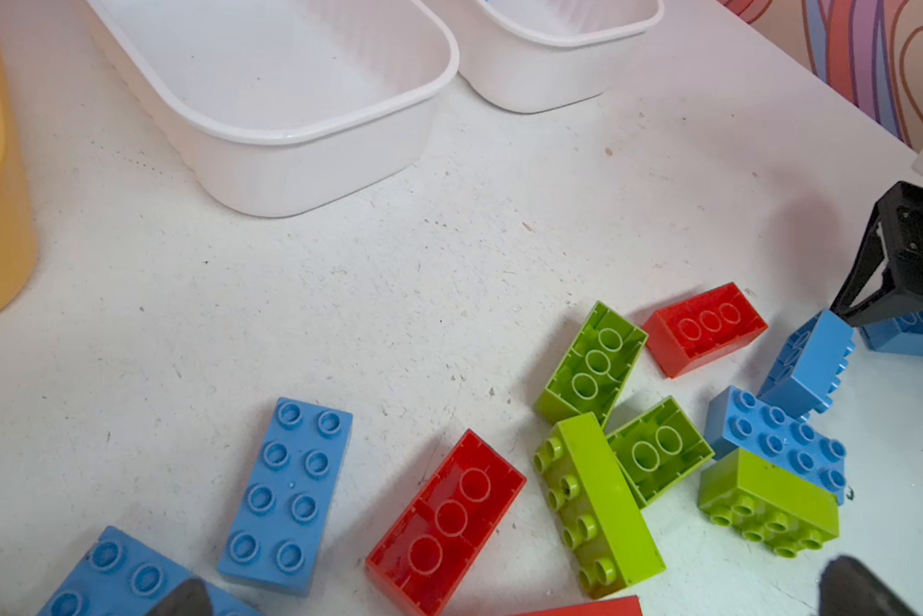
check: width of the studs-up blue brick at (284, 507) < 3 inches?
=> Yes
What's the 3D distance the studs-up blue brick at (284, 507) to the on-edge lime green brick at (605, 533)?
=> 4.9 inches
